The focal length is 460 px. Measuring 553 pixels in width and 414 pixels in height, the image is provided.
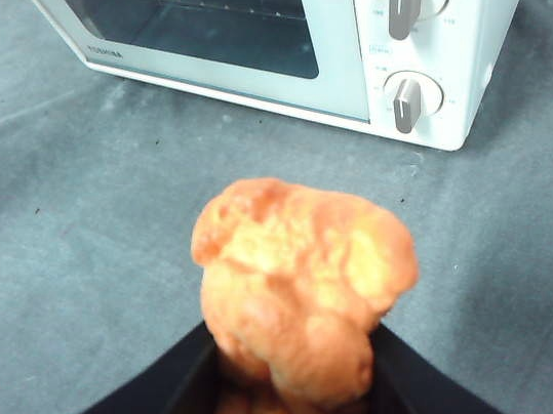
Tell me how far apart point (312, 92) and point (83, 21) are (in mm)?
222

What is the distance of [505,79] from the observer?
36.3 centimetres

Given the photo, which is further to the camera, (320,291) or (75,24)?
(75,24)

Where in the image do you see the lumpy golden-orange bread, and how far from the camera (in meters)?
(300, 282), 0.088 meters

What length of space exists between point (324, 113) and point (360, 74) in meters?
0.062

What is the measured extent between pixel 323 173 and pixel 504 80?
0.526 ft

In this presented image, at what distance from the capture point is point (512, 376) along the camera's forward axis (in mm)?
264

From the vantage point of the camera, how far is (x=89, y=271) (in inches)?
14.74

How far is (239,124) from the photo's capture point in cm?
41.0

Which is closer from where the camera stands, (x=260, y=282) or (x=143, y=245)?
(x=260, y=282)

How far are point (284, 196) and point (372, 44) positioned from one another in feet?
0.613

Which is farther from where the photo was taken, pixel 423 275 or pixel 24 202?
pixel 24 202

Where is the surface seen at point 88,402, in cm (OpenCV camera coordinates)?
(-12.8, 13.4, 32.1)

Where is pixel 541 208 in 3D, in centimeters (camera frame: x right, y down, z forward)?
(17.7, 0.1, 30.7)

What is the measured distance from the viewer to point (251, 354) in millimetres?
86

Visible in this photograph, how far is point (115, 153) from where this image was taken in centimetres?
43.2

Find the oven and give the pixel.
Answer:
(260, 55)

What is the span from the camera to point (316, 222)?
3.62 inches

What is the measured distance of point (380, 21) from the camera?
23.8cm
